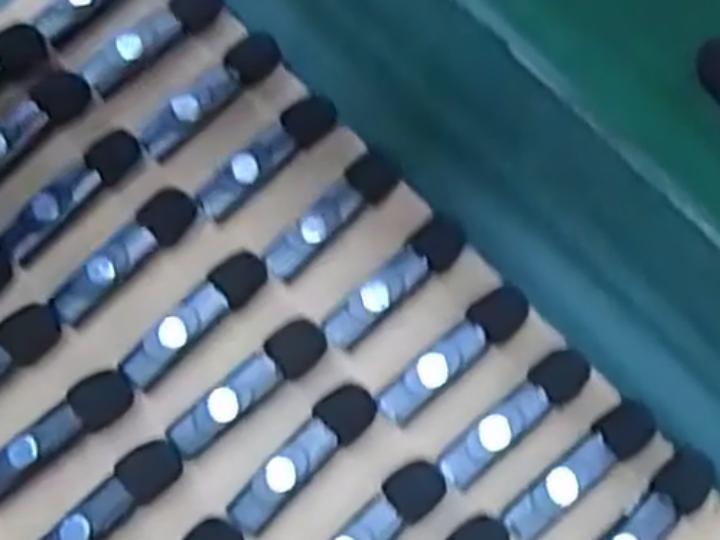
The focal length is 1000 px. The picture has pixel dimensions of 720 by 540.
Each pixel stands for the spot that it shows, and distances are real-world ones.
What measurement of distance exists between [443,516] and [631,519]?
0.07 metres

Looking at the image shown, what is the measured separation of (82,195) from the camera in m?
0.39

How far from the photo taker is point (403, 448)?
36.6 cm

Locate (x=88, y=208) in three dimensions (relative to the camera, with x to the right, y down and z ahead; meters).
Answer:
(-0.106, -0.024, 0.391)

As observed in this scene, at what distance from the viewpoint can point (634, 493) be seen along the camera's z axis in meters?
0.35

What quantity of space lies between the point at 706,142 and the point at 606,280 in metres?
0.08

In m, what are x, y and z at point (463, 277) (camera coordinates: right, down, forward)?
(0.039, 0.003, 0.376)

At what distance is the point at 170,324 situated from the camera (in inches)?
14.25

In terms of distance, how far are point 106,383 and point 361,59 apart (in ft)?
0.56

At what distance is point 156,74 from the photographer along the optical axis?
40.6 centimetres

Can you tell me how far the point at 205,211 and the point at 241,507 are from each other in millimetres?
115

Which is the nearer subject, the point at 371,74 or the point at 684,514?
the point at 684,514

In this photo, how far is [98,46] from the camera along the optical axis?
40.6 centimetres

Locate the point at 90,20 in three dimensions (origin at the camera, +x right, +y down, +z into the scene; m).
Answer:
(-0.110, -0.102, 0.411)

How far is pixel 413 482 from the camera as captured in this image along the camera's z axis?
0.35 metres

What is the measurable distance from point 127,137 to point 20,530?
0.15 meters

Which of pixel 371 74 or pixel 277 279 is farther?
pixel 371 74

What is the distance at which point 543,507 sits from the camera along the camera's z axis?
35.0 centimetres

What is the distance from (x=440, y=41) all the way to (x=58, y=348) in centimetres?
19.9

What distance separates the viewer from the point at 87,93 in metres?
0.41
